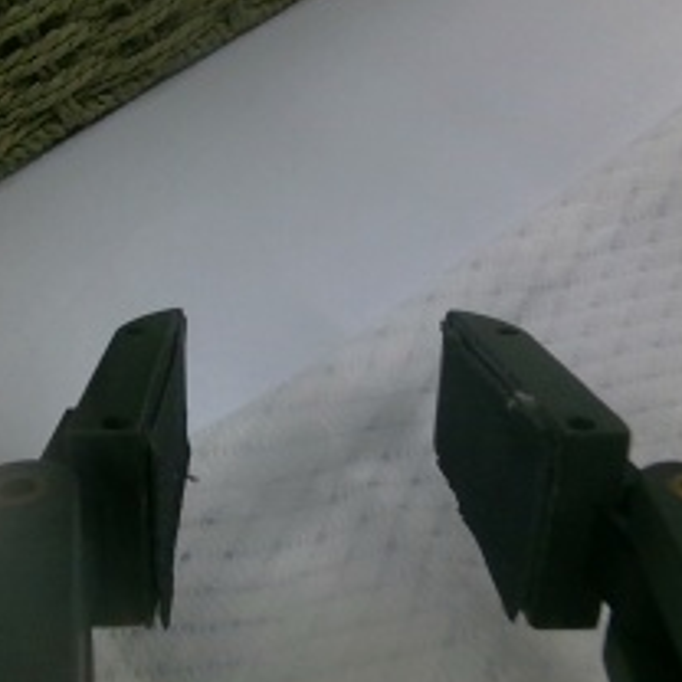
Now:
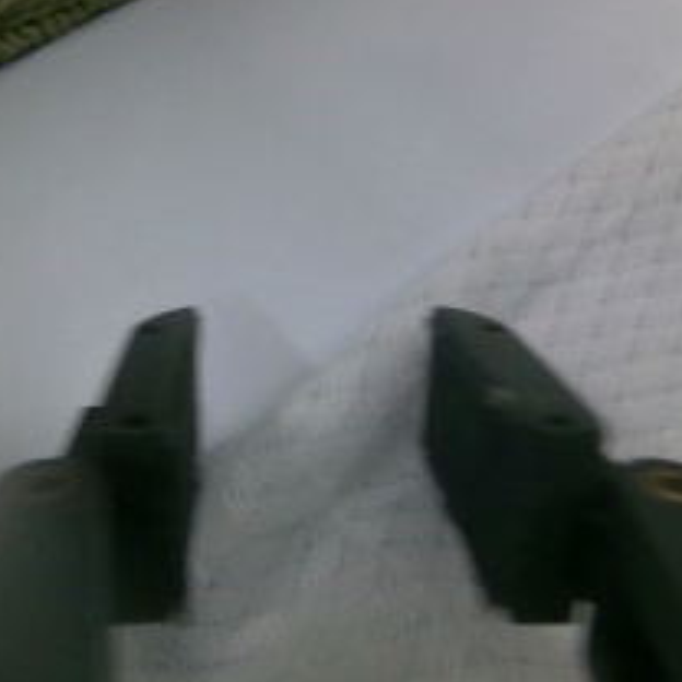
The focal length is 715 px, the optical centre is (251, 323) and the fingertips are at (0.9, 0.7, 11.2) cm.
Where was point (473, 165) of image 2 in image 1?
[483, 190]
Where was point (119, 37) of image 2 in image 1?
[182, 96]
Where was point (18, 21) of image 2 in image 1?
[96, 91]
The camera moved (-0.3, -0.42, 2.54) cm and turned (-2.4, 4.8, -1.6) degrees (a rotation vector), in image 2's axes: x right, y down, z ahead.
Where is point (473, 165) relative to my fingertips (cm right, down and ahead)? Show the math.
Same point in image 1: (483, 190)
Lens distortion: small
Without the rotation = (483, 190) rotated by (2.4, -4.8, 1.6) degrees = (424, 168)
Shift in x = 424 - 473 = -49 px
Pixels from centre = 424 - 251 = 173 px
Depth = (focal length * move right - pixels from centre * move ahead) / shift = (715 * (-0.3) - 173 * 2.54) / (-49) = (-214.5 - 439.42) / (-49) = -653.92 / (-49) = 13.3 cm
Right of the camera = (x - centre x) * depth / focal length = (473 - 251) * 13.3 / 715 = 4.1 cm
Down from the camera = (y - centre y) * depth / focal length = (165 - 323) * 13.3 / 715 = -2.9 cm
Offset = (right, down, depth) - fingertips = (4.1, -2.9, 13.3) - (0.9, 0.7, 11.2) = (3.2, -3.6, 2.1) cm
Between the fingers? no
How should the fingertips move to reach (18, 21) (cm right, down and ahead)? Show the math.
Same point in image 1: (96, 91)
Lens distortion: small
Without the rotation = (96, 91) rotated by (2.4, -4.8, 1.6) degrees = (36, 47)
Shift in y = 47 - 21 = 26 px
Pixels from centre = 47 - 323 = -276 px
Depth = (focal length * move down - pixels from centre * move ahead) / shift = (715 * (-0.42) - (-276) * 2.54) / 26 = (-300.3 - (-701.04)) / 26 = 400.74 / 26 = 15.4 cm
Right of the camera = (x - centre x) * depth / focal length = (18 - 251) * 15.4 / 715 = -5.0 cm
Down from the camera = (y - centre y) * depth / focal length = (21 - 323) * 15.4 / 715 = -6.5 cm
Offset = (right, down, depth) - fingertips = (-5.0, -6.5, 15.4) - (0.9, 0.7, 11.2) = (-5.9, -7.2, 4.2) cm
Between the fingers? no
